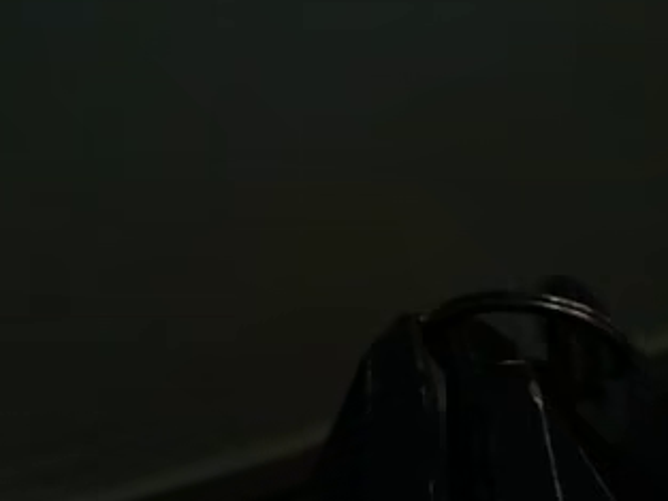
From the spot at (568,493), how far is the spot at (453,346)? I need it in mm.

approx. 25 millimeters

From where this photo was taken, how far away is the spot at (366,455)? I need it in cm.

approx. 8.0 centimeters

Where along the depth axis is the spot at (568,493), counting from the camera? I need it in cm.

approx. 7.4 centimeters

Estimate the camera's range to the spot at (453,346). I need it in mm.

approx. 96 millimeters

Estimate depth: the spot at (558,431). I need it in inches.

approx. 3.2 inches

